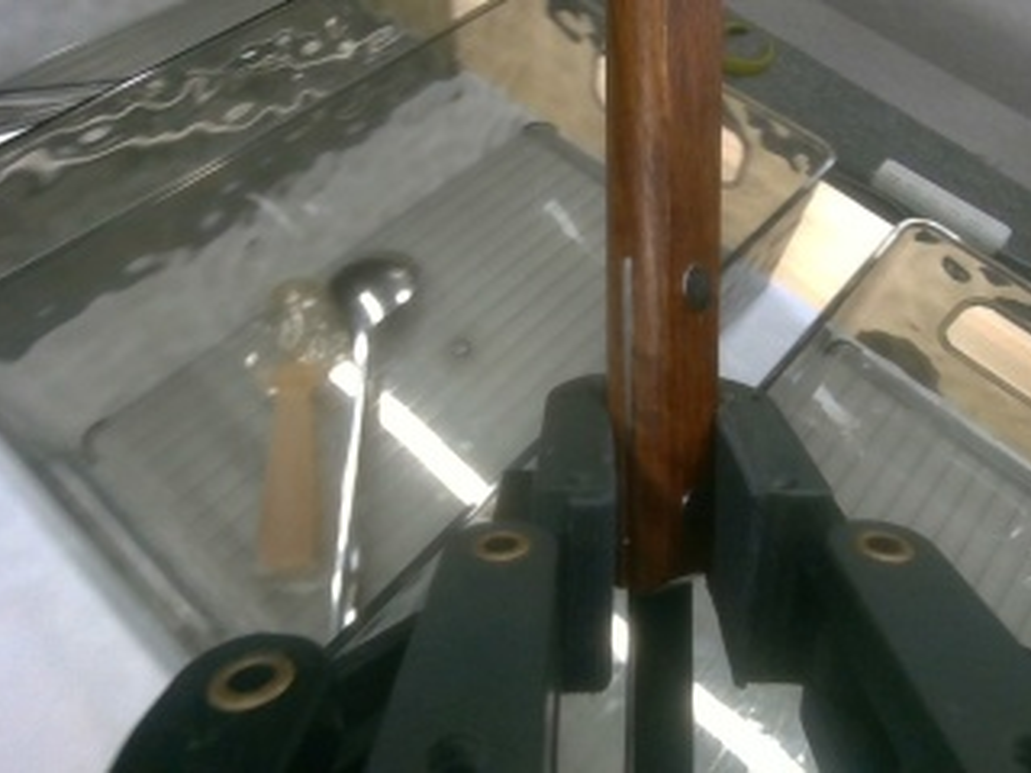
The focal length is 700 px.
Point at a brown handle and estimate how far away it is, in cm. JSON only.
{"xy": [291, 507], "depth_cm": 25.0}
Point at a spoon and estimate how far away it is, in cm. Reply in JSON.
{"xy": [372, 288], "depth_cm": 29.3}
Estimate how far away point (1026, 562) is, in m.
0.27
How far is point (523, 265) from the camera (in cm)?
31.7
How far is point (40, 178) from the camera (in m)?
0.24
